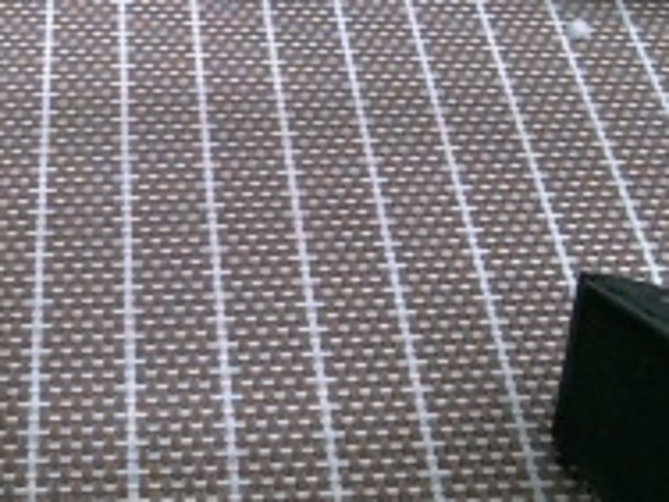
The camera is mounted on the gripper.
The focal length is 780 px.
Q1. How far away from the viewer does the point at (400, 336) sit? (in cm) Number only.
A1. 11

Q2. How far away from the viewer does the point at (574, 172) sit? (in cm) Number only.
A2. 13

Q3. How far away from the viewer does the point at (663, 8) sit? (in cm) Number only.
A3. 15

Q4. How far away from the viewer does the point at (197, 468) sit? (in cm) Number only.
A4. 10

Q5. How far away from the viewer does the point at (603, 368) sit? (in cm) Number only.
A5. 9

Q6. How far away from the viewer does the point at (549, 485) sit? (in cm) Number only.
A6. 10

